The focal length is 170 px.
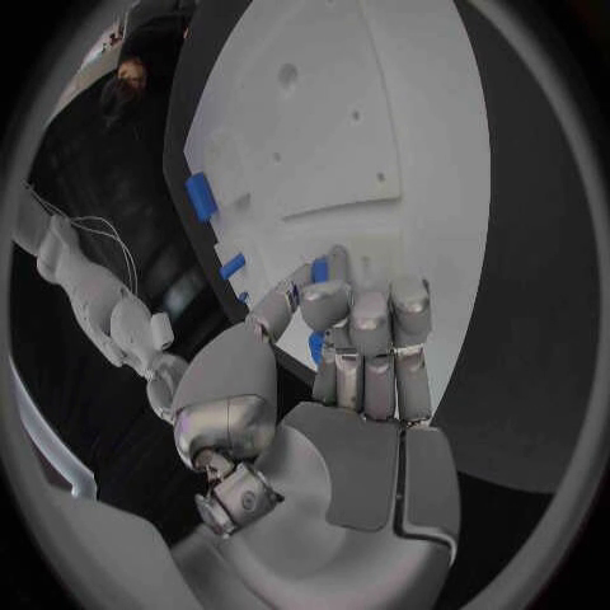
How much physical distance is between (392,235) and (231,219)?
21.8cm

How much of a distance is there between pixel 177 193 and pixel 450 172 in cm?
59.7

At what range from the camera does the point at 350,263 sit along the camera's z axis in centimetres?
12.6

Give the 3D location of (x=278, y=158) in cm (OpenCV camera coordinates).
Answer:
(-2.3, -9.0, 11.6)

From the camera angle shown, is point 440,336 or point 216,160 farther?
point 216,160

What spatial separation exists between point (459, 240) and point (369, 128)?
0.068 meters

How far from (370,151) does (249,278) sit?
0.225 meters

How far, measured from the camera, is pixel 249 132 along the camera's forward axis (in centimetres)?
12.3

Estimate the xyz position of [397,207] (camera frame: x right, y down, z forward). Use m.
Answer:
(0.052, -0.045, 0.088)

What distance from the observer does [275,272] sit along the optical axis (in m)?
0.214

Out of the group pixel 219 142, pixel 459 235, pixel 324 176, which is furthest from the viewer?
pixel 219 142

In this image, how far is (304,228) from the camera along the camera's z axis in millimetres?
145

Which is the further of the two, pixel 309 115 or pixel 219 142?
pixel 219 142

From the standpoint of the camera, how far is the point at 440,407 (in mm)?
146

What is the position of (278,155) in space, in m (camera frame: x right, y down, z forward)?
(-0.023, -0.091, 0.115)

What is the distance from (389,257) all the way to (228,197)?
166mm

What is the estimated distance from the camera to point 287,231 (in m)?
0.162

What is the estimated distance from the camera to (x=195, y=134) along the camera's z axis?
17.2cm

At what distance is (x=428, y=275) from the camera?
9.4 cm

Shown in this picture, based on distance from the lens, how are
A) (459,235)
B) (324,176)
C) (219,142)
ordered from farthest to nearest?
(219,142) > (324,176) > (459,235)

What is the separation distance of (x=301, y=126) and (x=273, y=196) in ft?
0.212

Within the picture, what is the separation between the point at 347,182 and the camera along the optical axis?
0.309 ft
